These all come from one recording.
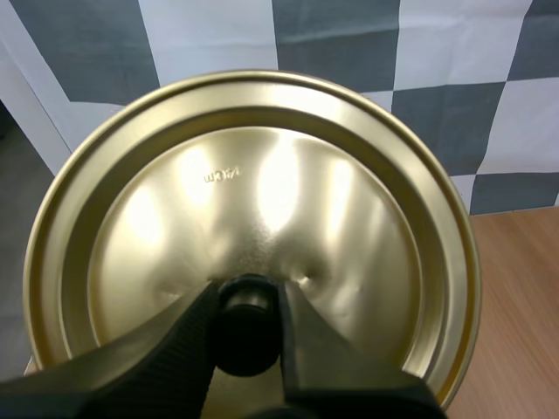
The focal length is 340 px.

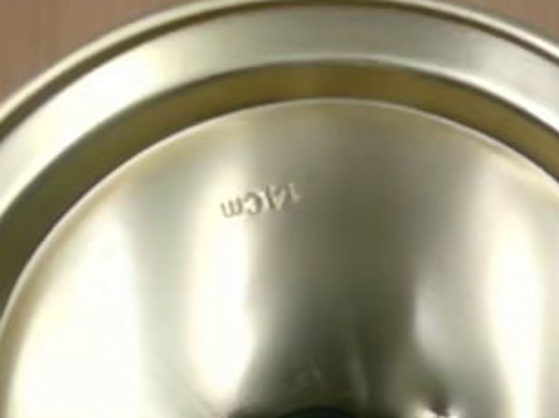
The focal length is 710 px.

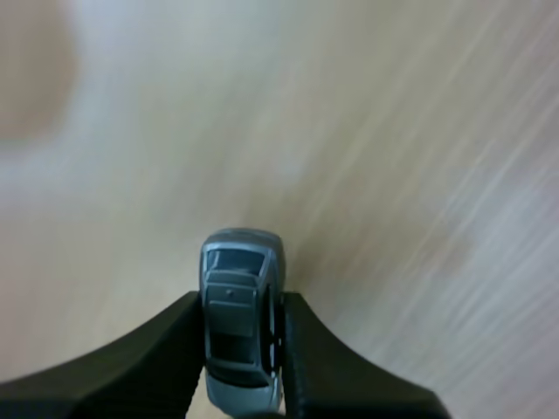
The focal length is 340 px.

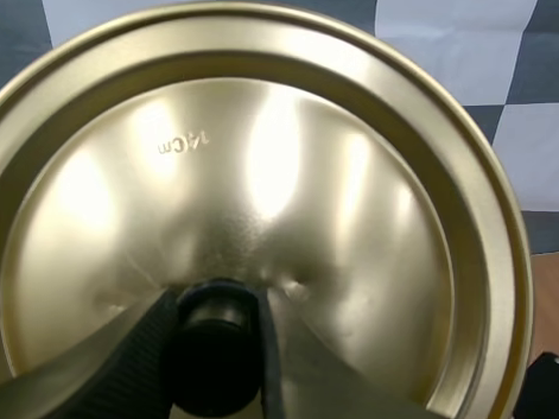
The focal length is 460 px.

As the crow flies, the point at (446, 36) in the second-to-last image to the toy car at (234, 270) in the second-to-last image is 0.10 m.
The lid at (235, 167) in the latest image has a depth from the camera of 0.14 m.
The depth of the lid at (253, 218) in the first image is 0.15 m.
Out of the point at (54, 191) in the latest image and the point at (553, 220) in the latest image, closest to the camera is the point at (54, 191) in the latest image.
